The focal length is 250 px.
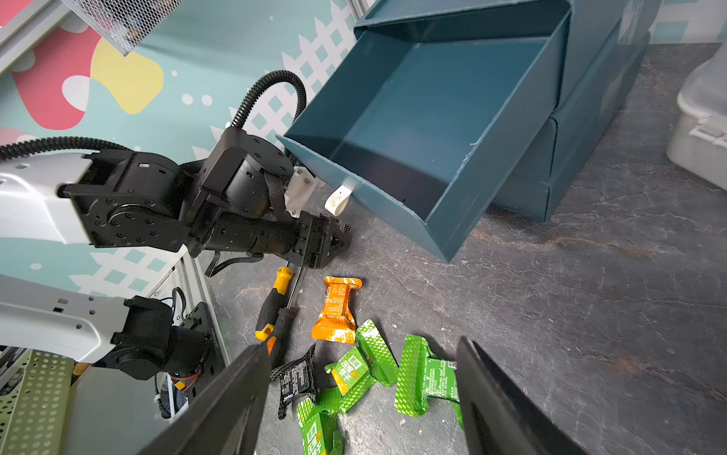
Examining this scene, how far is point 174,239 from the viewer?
246mm

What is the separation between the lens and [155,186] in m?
0.227

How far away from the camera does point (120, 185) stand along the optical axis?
218 millimetres

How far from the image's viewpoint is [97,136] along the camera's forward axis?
1.605 ft

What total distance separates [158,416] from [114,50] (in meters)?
0.604

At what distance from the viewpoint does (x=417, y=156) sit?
0.750 feet

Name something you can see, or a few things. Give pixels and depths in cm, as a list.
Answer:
- teal drawer (511, 130): 14.8 cm

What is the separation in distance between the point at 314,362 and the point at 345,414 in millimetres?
74

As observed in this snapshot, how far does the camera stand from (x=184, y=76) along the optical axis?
530mm

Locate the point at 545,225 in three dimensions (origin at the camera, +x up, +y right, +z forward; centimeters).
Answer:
(-0.6, 21.7, 29.4)

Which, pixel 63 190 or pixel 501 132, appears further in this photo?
pixel 63 190

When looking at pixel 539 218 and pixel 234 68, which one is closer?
pixel 539 218

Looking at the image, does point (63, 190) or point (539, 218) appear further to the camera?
point (539, 218)

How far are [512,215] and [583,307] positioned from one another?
0.114m

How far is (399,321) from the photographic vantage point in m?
0.321

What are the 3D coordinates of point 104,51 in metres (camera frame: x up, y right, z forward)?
(0.279, -0.452, 0.452)

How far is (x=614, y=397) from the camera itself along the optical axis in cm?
20.6

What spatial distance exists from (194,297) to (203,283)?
0.107 feet
